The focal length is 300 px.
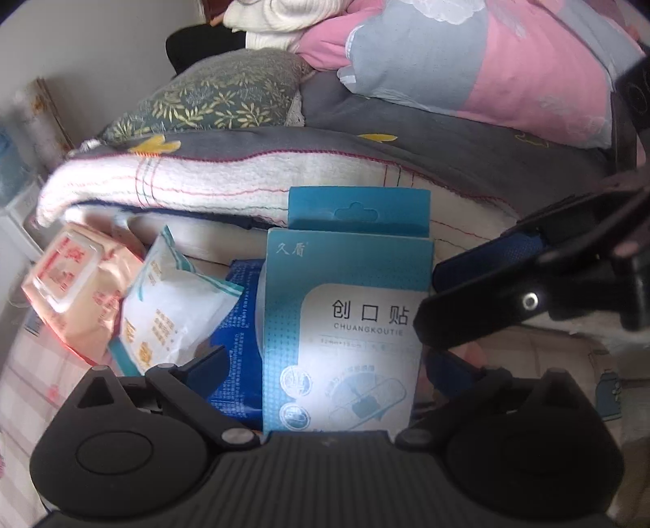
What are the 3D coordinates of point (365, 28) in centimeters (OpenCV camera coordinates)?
(4.3, -30.9, 27.7)

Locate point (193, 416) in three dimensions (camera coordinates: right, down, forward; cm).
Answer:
(-3.5, 3.5, 6.7)

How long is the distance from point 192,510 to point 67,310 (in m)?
0.23

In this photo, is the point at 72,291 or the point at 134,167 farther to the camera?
the point at 134,167

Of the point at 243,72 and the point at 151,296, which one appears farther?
the point at 243,72

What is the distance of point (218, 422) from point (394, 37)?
395 millimetres

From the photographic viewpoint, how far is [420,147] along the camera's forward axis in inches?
11.53

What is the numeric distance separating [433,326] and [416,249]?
3.2 centimetres

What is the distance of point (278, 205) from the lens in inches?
9.66

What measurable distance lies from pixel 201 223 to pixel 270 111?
0.469 ft

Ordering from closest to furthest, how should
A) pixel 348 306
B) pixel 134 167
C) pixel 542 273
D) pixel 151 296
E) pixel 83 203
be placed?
pixel 542 273 → pixel 348 306 → pixel 151 296 → pixel 134 167 → pixel 83 203

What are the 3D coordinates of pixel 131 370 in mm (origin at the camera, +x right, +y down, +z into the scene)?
(-156, 70, 197)

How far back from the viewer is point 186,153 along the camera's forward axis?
0.788ft

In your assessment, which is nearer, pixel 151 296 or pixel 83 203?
pixel 151 296

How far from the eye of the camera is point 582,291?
0.208 feet

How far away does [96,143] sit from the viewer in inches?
10.34

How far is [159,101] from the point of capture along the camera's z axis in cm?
28.7

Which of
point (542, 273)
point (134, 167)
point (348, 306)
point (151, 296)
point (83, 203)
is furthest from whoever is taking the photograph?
point (83, 203)

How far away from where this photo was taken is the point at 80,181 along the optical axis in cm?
27.3

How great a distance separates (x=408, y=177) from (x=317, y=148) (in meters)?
0.08

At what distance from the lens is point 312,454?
5.7 cm

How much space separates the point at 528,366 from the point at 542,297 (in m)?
0.16

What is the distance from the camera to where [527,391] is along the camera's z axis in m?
0.08
